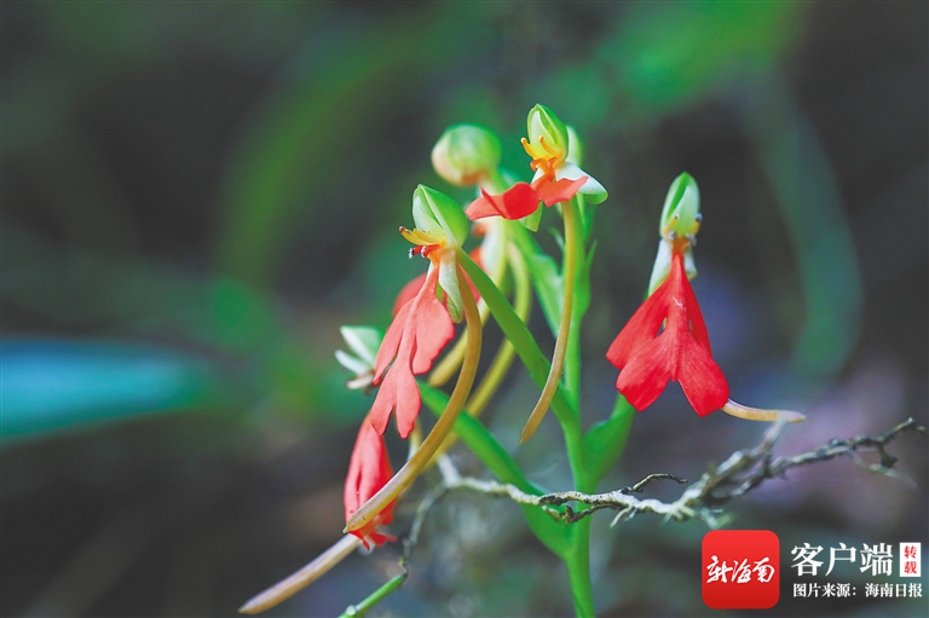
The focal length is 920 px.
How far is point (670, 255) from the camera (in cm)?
14.8
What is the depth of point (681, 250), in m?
0.149
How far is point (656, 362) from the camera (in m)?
0.133
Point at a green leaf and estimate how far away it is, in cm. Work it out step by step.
Location: (609, 438)
Endpoints: (592, 474), (627, 402)
Size in the image = √((627 − 592)² + (474 − 402)²) = 80 px
Real size ≈ 1.3 cm
Depth = focal length × real size ÷ size in the image = 920 × 1.3 ÷ 80 = 14.9 cm
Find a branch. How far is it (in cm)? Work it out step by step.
Location: (705, 487)
Endpoints: (422, 513), (923, 433)
Size in the image = √((923 − 422)² + (513 − 433)²) = 507 px
Real size ≈ 7.7 cm
Depth = focal length × real size ÷ size in the image = 920 × 7.7 ÷ 507 = 14.0 cm
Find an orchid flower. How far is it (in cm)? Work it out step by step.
Location: (421, 311)
Endpoints: (382, 432), (448, 197)
Size in the image = √((448 − 382)² + (432 − 197)²) = 244 px
Real size ≈ 3.6 cm
Depth = focal length × real size ÷ size in the image = 920 × 3.6 ÷ 244 = 13.6 cm
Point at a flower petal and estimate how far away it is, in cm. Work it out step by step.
Location: (368, 481)
Endpoints: (367, 419), (369, 546)
Size in the image = √((369 − 367)² + (546 − 419)²) = 127 px
Real size ≈ 2.1 cm
Depth = focal length × real size ÷ size in the image = 920 × 2.1 ÷ 127 = 15.2 cm
